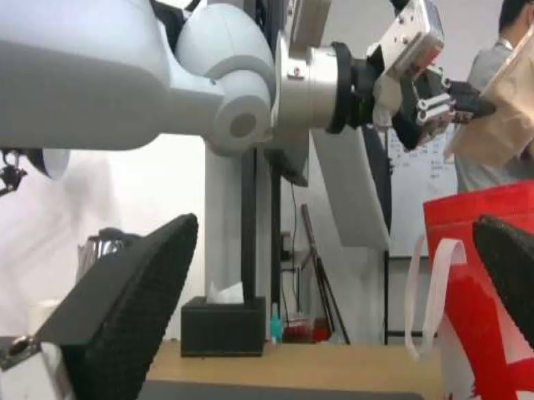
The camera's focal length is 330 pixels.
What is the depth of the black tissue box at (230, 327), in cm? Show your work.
Actual size ≈ 20.6 cm
Endpoints: (181, 327), (265, 327)
Apparent size = 265 − 181 = 84 px
Depth = focal length × actual size ÷ apparent size = 330 × 20.6 ÷ 84 = 80.9 cm
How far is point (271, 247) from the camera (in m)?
1.575
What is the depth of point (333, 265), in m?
3.309
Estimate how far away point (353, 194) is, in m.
1.930
